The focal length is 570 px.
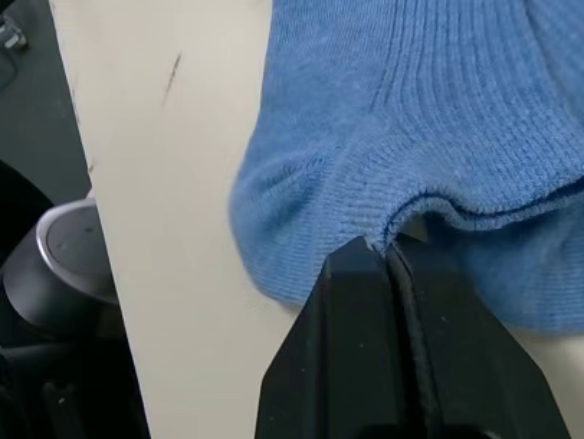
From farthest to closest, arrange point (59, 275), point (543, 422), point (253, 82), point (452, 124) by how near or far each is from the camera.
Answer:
point (59, 275) → point (253, 82) → point (452, 124) → point (543, 422)

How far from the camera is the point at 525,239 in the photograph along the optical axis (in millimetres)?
104

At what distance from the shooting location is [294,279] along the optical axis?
0.132 meters

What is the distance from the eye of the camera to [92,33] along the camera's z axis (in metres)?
0.230

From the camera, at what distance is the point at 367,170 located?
11.1cm

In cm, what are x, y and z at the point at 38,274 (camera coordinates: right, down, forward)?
(-14.3, 3.1, 33.0)

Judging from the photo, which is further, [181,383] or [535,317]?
[181,383]

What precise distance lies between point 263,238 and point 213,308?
0.026 metres

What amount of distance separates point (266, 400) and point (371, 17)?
4.51 inches

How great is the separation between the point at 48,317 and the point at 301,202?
0.244 m

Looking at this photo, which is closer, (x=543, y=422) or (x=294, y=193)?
(x=543, y=422)

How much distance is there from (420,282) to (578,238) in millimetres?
48

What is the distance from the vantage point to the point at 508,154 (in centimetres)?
10.7

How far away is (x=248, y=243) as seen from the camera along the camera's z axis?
14.5 centimetres

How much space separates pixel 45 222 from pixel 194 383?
237 mm

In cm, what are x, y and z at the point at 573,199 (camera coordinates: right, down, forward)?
(5.1, -0.4, 9.9)

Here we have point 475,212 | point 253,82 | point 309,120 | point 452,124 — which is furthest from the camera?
point 253,82

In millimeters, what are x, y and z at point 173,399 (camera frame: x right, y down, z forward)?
(-30, 46, 150)

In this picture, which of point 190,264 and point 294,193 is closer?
point 294,193

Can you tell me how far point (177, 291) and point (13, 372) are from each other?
0.153 m

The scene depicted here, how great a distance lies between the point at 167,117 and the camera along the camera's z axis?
7.50 inches

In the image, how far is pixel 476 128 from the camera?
0.382ft

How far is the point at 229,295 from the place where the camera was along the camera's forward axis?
0.495 feet
